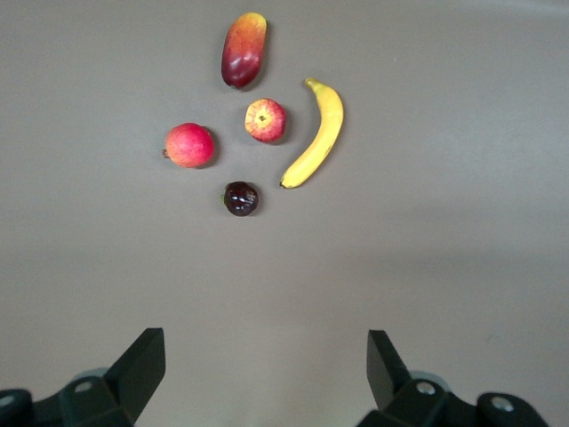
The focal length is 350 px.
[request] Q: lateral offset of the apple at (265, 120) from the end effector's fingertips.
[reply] left by 2.6 centimetres
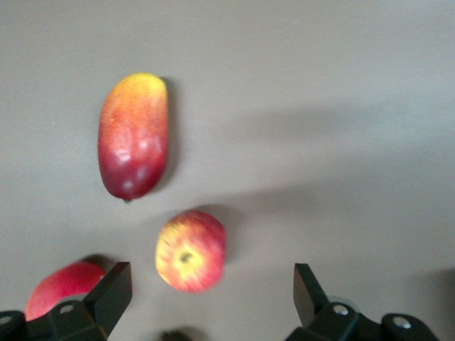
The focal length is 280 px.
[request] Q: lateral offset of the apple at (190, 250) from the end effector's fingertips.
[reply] left by 2.4 centimetres
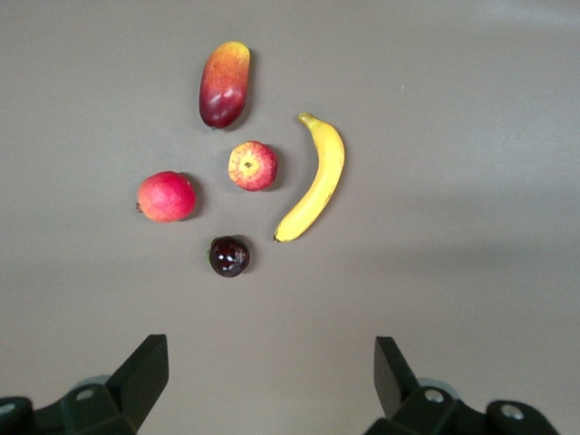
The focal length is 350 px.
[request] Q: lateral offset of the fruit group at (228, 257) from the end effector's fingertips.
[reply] left by 8.2 centimetres
